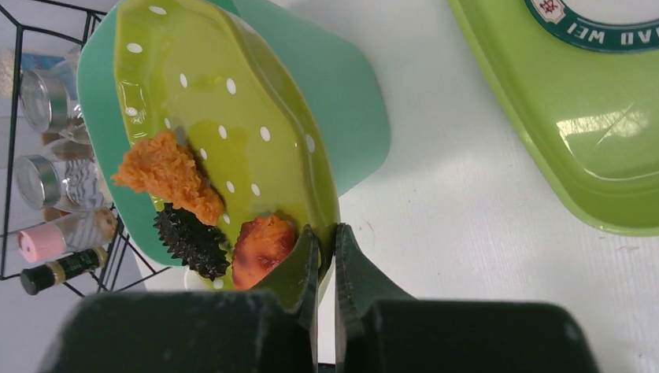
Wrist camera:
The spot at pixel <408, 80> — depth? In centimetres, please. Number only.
42.2

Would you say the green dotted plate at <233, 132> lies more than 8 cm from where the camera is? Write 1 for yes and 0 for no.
1

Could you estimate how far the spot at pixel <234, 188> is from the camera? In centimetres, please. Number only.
19.4

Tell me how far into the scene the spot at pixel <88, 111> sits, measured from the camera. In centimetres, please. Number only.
32.0

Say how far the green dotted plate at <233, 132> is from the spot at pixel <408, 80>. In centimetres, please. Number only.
30.3

